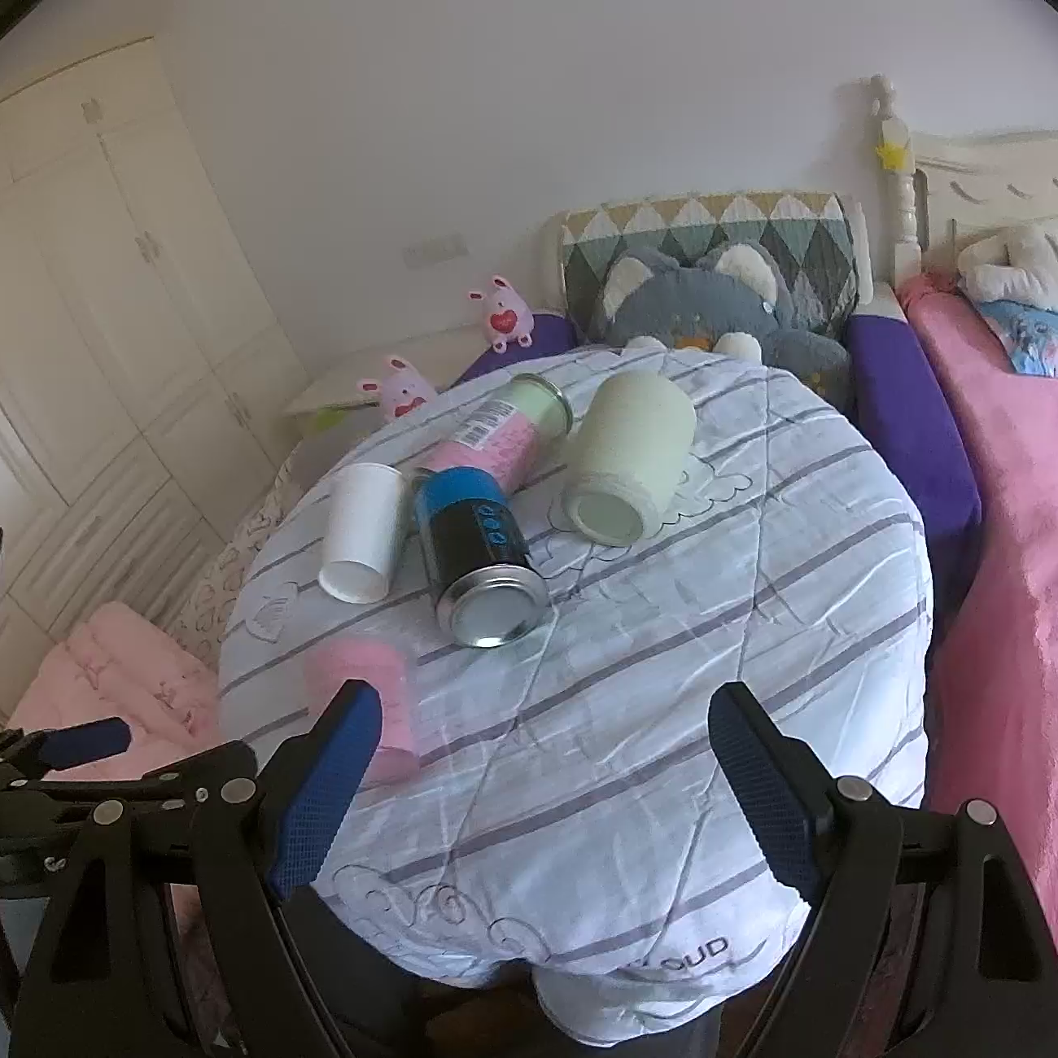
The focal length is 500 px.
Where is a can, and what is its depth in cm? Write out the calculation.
Location: (486, 589)
Opposite edges: (428, 578), (522, 534)
Apparent span = √((522 − 428)² + (578 − 534)²) = 104 px
Physical span ≈ 5.9 cm
Distance = focal length × physical span / apparent span = 500 × 5.9 / 104 = 28.4 cm
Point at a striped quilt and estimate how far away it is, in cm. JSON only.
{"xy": [572, 832], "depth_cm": 20.3}
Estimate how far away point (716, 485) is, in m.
0.336
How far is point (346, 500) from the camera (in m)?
0.350
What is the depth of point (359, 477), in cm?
35.8
